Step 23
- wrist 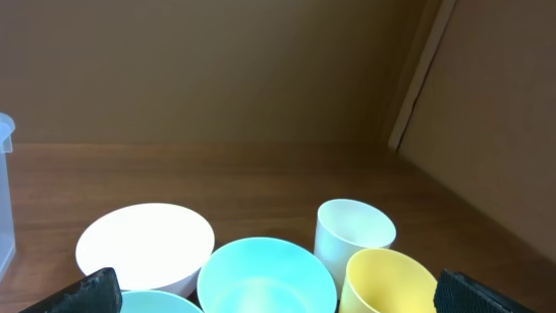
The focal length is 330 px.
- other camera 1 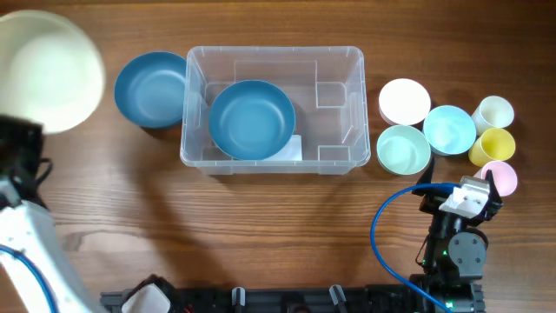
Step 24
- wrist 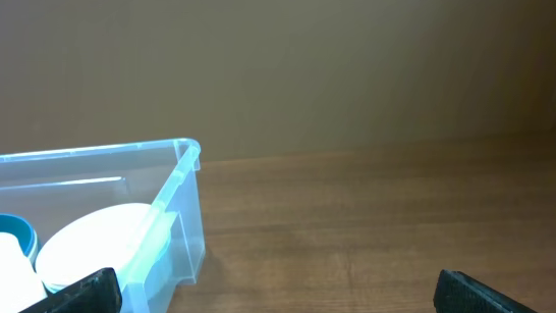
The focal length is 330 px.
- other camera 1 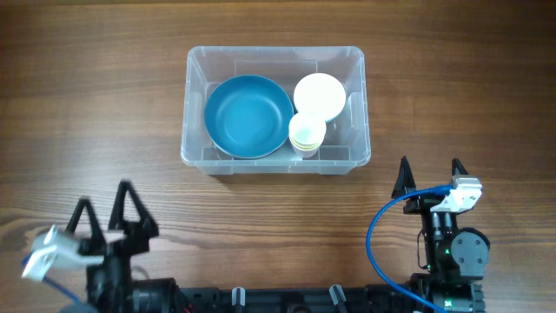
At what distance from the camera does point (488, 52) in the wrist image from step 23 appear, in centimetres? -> 56.0 cm
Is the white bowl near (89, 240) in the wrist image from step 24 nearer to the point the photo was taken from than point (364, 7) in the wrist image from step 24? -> yep
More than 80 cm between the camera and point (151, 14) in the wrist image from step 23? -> nope
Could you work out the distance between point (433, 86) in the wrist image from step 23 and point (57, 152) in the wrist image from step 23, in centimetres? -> 69.2 cm
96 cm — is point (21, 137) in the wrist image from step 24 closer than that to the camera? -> yep
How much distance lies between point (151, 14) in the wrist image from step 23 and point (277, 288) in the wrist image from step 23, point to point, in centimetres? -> 44.4 cm
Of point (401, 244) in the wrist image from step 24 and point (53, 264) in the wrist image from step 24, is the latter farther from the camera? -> nope
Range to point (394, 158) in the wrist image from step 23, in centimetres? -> 71.4 cm
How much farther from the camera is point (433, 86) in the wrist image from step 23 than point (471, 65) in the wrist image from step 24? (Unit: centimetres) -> 9.0 cm
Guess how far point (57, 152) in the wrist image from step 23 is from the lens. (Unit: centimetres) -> 52.6 cm
